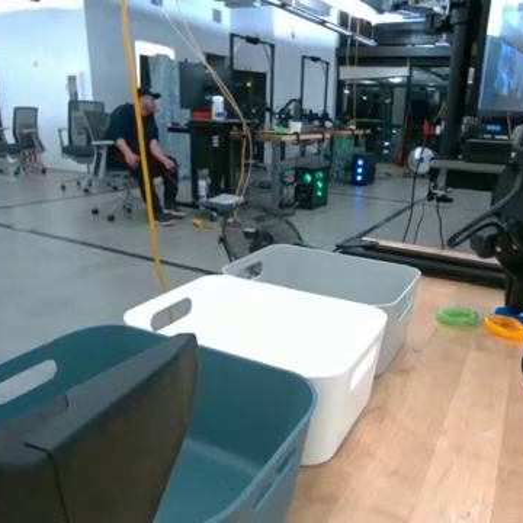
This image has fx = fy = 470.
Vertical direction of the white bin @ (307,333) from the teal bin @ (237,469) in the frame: up
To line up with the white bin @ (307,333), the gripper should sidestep left.
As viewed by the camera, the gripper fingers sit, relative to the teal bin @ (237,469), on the right.
